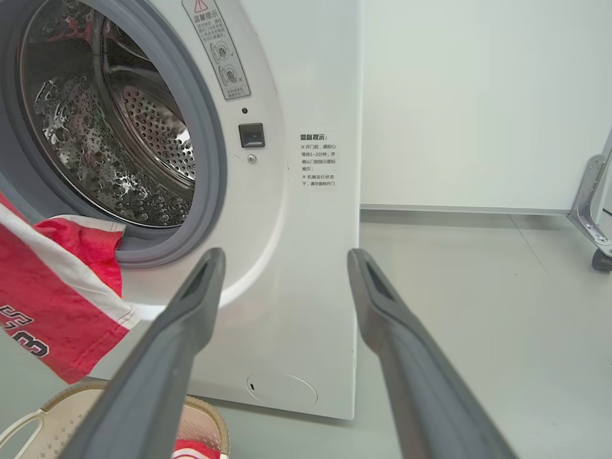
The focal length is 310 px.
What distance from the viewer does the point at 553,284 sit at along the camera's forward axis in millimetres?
759

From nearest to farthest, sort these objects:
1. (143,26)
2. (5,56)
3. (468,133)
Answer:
(143,26)
(5,56)
(468,133)

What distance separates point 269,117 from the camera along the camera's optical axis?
0.274 metres

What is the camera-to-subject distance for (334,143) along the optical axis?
0.263 metres

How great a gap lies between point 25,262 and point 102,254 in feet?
0.581

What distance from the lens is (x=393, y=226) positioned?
3.388 ft

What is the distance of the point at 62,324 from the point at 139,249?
14.6 centimetres

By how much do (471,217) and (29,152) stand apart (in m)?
1.116

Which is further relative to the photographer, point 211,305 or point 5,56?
point 5,56

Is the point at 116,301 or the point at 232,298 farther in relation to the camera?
the point at 232,298

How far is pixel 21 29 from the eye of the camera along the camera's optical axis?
322 mm

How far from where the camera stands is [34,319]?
0.729ft

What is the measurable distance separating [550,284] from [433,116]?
1.607 ft

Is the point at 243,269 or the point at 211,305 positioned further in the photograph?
the point at 243,269

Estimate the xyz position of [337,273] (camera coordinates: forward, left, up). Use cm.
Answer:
(32.6, -3.2, -4.5)

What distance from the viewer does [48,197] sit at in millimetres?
400

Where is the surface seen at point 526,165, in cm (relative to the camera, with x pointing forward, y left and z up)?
(85.8, -56.4, 16.3)

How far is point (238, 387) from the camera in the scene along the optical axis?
474mm

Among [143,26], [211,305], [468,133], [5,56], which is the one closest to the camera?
[211,305]

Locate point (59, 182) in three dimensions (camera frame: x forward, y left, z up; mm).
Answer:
(423, 361, 71)

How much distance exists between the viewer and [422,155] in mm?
891

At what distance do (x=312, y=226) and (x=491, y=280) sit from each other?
0.663 m

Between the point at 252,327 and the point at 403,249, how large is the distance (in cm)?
63.5
